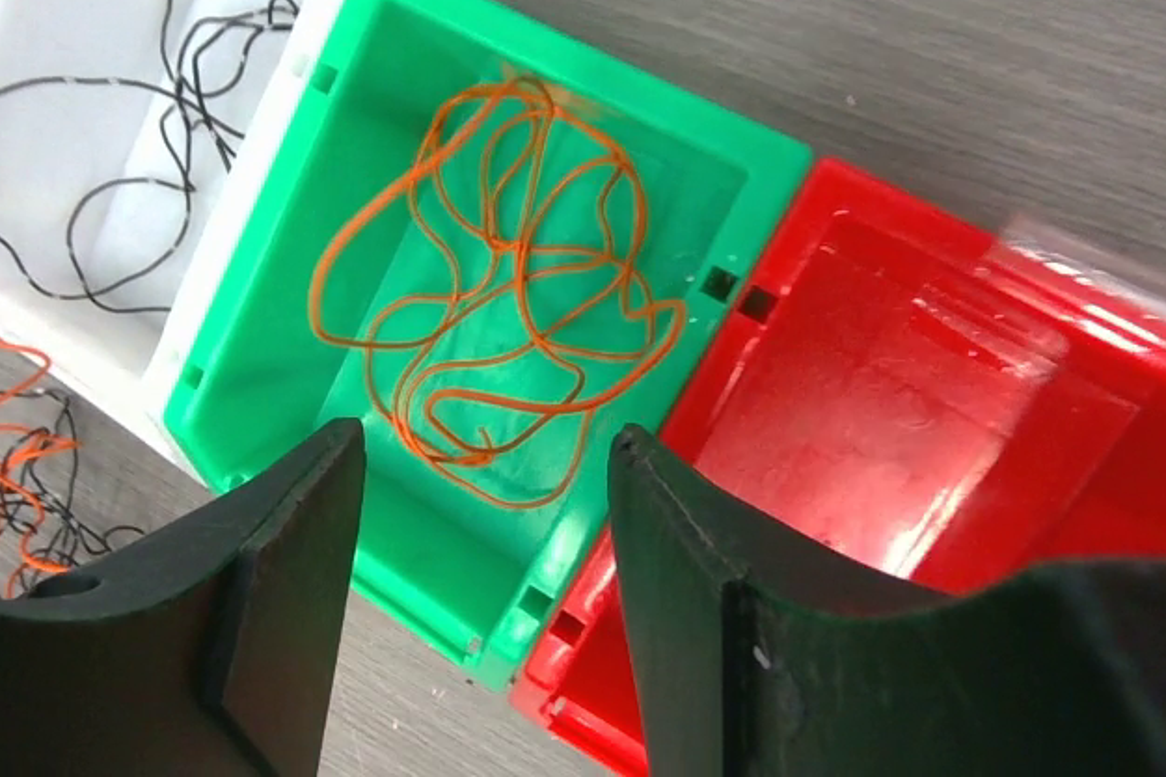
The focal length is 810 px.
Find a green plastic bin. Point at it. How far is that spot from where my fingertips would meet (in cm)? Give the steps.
Where the fingertips would meet: pixel (480, 438), depth ≈ 14.9 cm
Green plastic bin: pixel (464, 567), depth ≈ 26.4 cm
Forward = object depth − fingertip depth = 26.4 − 14.9 = 11.5 cm
Right of the fingertips ≈ -0.8 cm
Down from the fingertips ≈ 5.6 cm
Straight-line distance = √(forward² + right² + down²) = √(11.5² + (-0.8)² + 5.6²) = 12.8 cm
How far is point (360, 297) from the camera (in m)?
0.275
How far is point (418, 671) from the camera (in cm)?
29.8
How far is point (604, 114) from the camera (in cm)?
19.8
